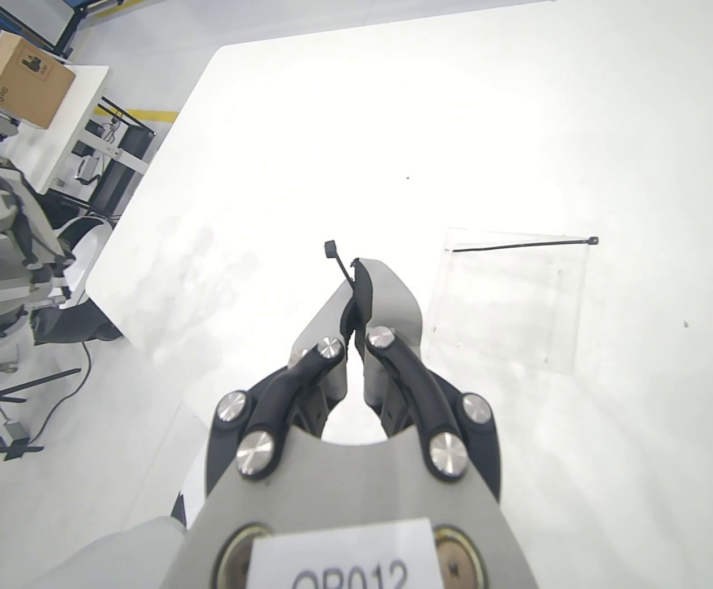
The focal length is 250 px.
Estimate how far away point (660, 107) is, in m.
0.21
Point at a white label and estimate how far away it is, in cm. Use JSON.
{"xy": [394, 555], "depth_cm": 4.5}
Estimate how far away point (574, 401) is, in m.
0.18
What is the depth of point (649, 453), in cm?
16.3
